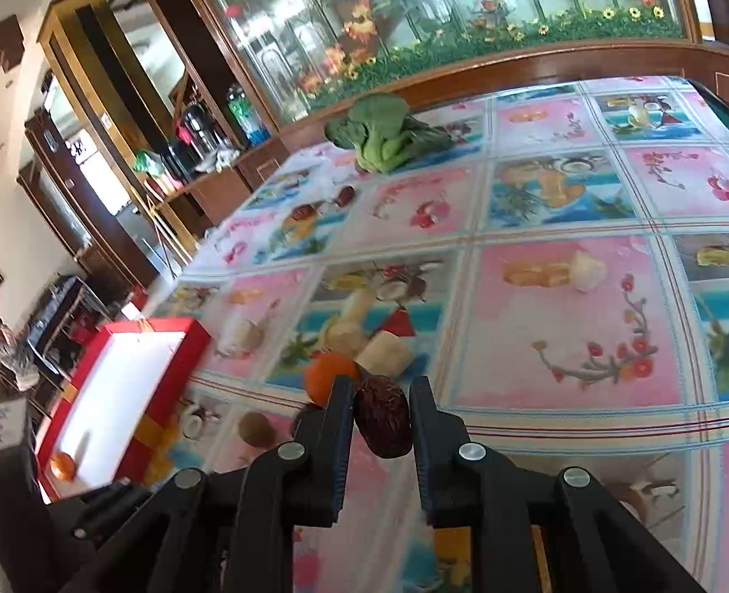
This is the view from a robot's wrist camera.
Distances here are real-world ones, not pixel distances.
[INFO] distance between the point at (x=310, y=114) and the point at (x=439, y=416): 152.3 cm
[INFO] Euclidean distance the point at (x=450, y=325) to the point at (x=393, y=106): 30.7 cm
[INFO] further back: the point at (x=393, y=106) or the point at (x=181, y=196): the point at (x=181, y=196)
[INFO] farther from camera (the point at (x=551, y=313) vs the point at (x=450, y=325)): the point at (x=450, y=325)
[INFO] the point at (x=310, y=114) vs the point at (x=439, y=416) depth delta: 125.4 cm
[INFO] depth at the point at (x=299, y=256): 36.6 cm
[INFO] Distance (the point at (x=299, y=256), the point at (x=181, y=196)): 203.1 cm
